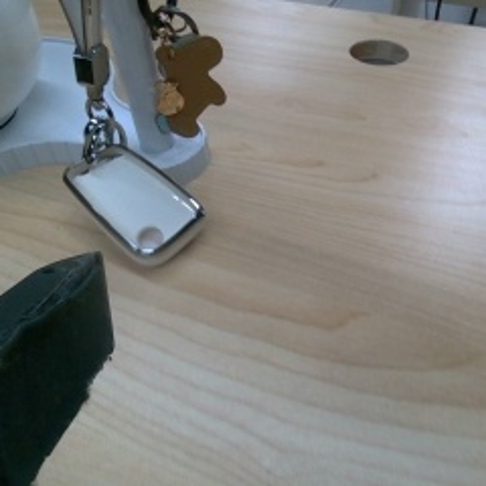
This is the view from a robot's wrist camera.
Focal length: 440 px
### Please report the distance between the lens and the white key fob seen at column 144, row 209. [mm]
Roughly 210mm.

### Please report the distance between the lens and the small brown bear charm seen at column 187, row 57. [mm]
Roughly 221mm.

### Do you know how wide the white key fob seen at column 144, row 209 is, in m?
About 0.038m.

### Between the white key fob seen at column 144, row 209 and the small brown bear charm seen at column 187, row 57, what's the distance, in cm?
Roughly 8.0cm.

